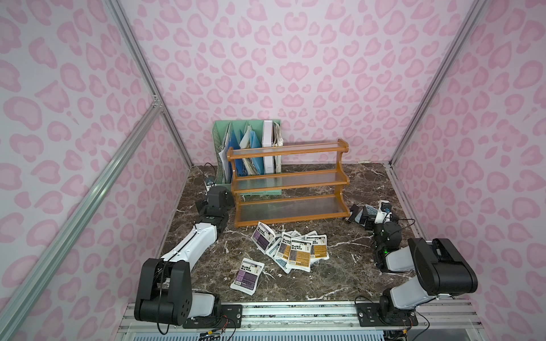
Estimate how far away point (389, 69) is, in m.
0.888
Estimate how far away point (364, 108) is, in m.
1.023
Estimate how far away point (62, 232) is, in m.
0.534
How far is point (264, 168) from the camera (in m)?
1.065
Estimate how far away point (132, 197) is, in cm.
81.2
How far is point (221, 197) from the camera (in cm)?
69.4
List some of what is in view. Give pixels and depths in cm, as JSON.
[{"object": "aluminium base rail", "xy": [283, 321], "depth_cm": 74.2}, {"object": "purple coffee bag", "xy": [247, 278], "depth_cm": 82.8}]
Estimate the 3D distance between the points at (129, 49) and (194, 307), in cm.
90.6
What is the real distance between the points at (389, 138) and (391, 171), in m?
0.198
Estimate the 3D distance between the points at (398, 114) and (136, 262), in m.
1.321
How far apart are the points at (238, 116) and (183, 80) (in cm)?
27.2
